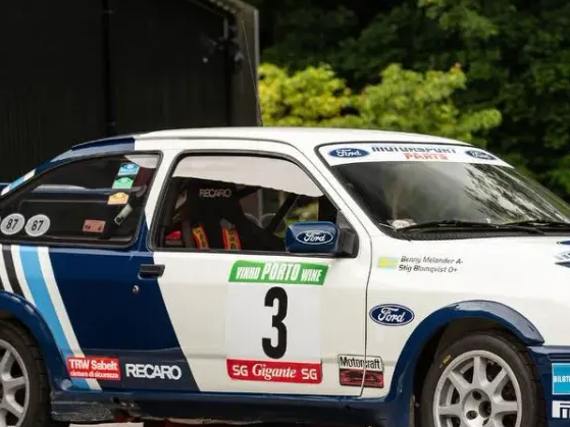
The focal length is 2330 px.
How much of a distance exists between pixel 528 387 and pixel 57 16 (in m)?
16.5

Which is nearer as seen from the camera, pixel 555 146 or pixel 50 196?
pixel 50 196

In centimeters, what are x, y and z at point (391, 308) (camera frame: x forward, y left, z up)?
(1049, -48, -43)

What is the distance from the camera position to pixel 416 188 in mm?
11184

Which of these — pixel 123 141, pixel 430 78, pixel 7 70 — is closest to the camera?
pixel 123 141

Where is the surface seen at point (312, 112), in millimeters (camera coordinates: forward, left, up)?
(48459, -573, 2098)

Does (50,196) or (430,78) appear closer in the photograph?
(50,196)

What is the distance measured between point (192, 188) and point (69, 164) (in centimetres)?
87

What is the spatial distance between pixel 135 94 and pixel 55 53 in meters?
4.34

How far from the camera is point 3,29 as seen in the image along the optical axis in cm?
2349

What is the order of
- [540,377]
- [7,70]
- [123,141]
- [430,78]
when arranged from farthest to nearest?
1. [430,78]
2. [7,70]
3. [123,141]
4. [540,377]

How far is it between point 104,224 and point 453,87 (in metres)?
37.6

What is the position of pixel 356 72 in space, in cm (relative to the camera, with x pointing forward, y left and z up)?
(5269, -161, 318)

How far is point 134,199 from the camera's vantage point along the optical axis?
38.1ft

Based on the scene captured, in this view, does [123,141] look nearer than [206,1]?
Yes

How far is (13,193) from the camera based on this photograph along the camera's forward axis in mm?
12216

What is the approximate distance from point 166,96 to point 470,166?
2079 cm

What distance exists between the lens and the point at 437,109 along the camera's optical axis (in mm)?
48794

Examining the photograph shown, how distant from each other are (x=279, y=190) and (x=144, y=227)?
27.6 inches

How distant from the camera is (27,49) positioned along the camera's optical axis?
965 inches

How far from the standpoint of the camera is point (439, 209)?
11.1m

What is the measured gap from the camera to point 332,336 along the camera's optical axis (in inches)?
421

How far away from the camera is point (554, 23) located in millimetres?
52484
